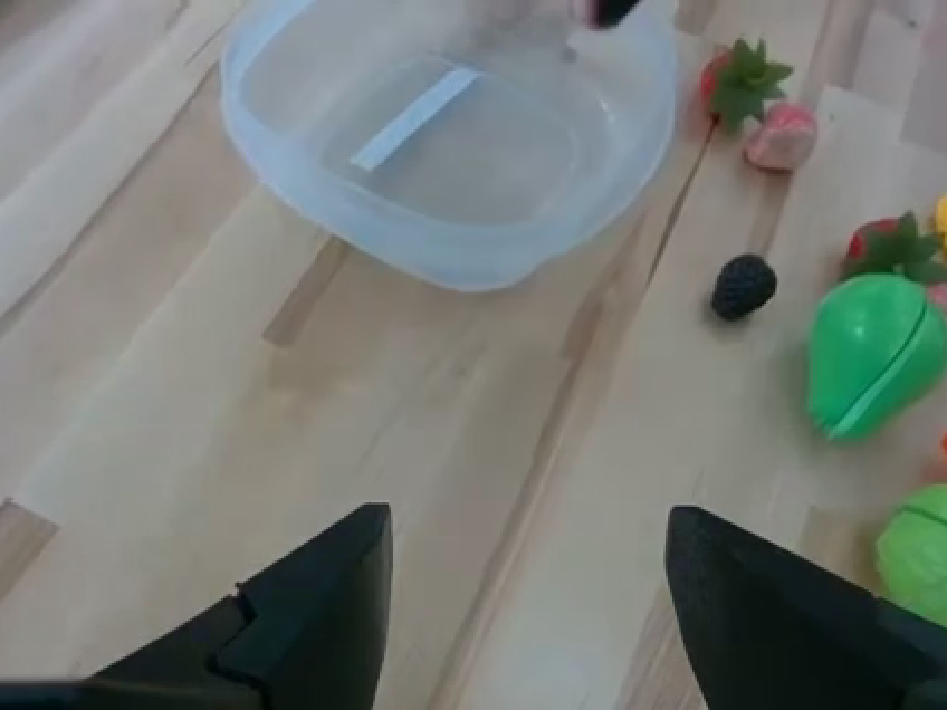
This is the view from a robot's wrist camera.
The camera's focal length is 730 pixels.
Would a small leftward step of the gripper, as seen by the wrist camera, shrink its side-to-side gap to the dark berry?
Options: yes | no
no
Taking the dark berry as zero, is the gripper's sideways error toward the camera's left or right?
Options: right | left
left
